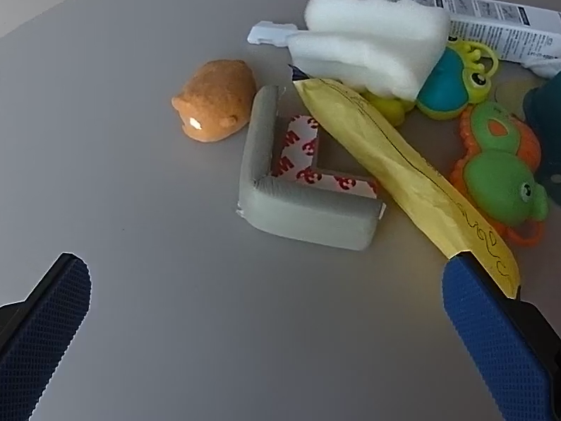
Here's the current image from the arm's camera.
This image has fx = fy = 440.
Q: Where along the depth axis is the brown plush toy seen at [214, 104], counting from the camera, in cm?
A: 20.0 centimetres
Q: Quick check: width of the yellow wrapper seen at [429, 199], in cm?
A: 2.0 centimetres
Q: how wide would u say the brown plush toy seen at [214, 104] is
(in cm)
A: 4.0 centimetres
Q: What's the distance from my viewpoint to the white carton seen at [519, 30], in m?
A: 0.224 metres
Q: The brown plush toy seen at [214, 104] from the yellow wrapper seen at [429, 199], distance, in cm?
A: 10.4 centimetres
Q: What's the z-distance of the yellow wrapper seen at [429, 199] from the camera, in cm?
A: 15.7 centimetres
